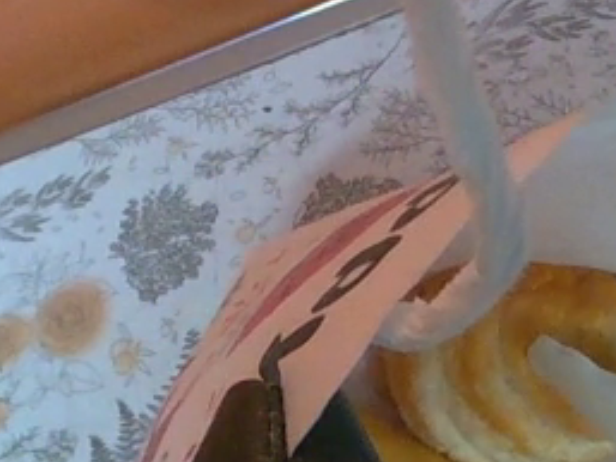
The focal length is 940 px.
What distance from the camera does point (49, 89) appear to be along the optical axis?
551 mm

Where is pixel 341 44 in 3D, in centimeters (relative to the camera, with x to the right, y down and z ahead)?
(1.7, -9.7, 48.0)

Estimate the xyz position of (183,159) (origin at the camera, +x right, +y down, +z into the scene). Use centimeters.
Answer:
(-6.5, -3.8, 48.3)

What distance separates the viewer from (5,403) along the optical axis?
45.4 centimetres

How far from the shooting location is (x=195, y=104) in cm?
49.8

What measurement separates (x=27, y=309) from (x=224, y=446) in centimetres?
41.8

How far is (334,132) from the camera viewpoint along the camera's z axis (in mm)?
457

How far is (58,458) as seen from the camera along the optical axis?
1.413 feet

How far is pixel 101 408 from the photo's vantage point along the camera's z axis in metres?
0.43

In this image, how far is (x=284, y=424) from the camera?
0.08m

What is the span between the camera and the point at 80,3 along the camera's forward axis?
0.50 metres

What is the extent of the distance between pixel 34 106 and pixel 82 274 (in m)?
0.14

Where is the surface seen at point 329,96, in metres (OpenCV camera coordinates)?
(0.011, -0.068, 0.467)

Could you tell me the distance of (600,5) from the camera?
434mm
